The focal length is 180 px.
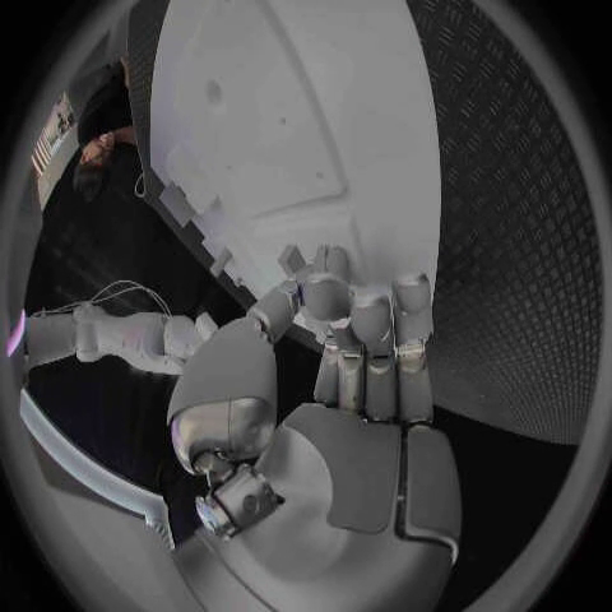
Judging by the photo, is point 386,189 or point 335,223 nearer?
point 386,189

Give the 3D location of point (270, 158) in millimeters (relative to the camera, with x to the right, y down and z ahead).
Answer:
(-23, -73, 91)

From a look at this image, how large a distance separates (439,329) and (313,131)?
0.155 m

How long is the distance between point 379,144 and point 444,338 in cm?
14.4

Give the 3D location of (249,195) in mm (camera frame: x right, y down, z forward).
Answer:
(-50, -74, 129)

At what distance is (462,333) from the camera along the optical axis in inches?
4.43

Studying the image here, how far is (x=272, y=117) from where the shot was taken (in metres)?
0.069

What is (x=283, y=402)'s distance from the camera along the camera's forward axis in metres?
0.899

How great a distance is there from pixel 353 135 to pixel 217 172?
0.431 feet

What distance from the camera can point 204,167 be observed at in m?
0.135

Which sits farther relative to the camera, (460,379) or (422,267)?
(460,379)

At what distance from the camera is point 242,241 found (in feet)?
0.707

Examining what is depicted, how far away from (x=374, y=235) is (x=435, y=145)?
0.189ft

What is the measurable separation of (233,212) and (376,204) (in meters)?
0.156

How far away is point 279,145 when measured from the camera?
3.18 inches

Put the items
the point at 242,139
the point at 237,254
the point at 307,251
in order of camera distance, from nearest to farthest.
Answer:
1. the point at 242,139
2. the point at 307,251
3. the point at 237,254

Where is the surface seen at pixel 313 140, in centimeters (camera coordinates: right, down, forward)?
(0.2, -6.5, 7.0)

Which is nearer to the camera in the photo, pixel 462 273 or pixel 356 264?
pixel 462 273

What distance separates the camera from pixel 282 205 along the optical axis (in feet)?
0.384

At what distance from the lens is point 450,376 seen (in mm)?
166

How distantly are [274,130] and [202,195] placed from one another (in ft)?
0.431

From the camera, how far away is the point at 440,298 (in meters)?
0.108

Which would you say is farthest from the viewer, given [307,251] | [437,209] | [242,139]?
[307,251]
